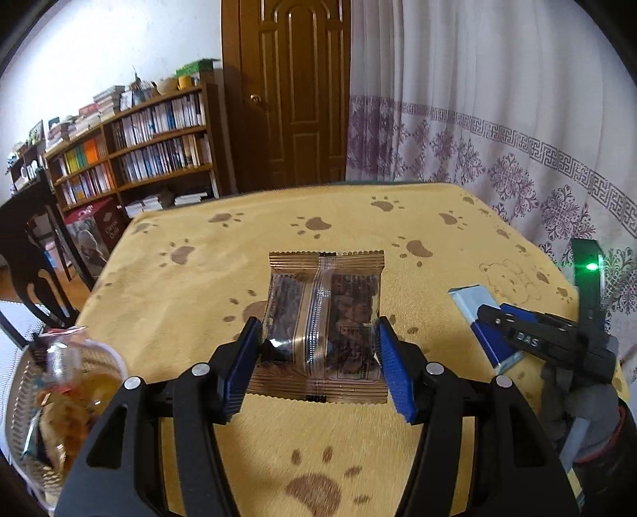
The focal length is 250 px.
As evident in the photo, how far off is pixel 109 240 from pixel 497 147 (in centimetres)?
207.1

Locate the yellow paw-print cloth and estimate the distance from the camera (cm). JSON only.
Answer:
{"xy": [191, 302], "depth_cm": 26.6}

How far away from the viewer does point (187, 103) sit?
1102mm

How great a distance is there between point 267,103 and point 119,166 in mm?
1137

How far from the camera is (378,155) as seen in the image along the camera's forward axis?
123.8cm

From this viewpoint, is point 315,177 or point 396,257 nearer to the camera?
point 396,257

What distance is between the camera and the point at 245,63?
3.702 feet

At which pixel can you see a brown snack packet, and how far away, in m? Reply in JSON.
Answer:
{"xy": [325, 318], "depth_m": 0.108}

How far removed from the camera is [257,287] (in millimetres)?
292

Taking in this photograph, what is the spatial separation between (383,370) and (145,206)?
72.51 inches

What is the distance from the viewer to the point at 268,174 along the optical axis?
1.632 meters

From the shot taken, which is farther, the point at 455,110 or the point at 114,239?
the point at 114,239

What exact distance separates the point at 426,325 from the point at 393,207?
0.890ft

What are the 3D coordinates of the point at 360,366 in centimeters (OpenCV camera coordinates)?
(1.9, 4.6, 9.7)

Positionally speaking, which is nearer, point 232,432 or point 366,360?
point 366,360

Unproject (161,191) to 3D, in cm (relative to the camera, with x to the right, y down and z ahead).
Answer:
(-111.1, -49.2, 146.5)

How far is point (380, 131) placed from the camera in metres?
1.156

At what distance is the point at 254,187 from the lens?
5.515 feet

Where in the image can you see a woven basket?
[20,402]

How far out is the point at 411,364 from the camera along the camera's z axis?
7.8cm
